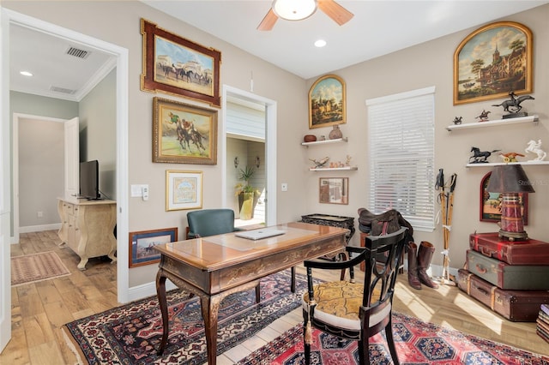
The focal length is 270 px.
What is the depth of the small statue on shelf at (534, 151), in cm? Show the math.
Edges: (525, 152), (546, 152)
Actual span ≈ 21.7 cm
Span in pixels = 546 - 525 = 21 px
Depth = focal length * actual span / span in pixels = 270 * 21.7 / 21 = 279.0 cm
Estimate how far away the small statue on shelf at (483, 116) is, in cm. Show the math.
Edges: (474, 117), (488, 117)
Actual span ≈ 16.2 cm
Span in pixels = 488 - 474 = 14 px
Depth = focal length * actual span / span in pixels = 270 * 16.2 / 14 = 312.4 cm
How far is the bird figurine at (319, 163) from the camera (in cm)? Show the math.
Edges: (309, 160), (329, 158)
Actual span ≈ 34.7 cm
Span in pixels = sqrt((329 - 309)^2 + (160 - 158)^2) = 20 px
Depth = focal length * actual span / span in pixels = 270 * 34.7 / 20 = 468.4 cm
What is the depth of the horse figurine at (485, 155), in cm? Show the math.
Edges: (471, 147), (499, 150)
Actual span ≈ 33.6 cm
Span in pixels = sqrt((499 - 471)^2 + (150 - 147)^2) = 28 px
Depth = focal length * actual span / span in pixels = 270 * 33.6 / 28 = 324.0 cm
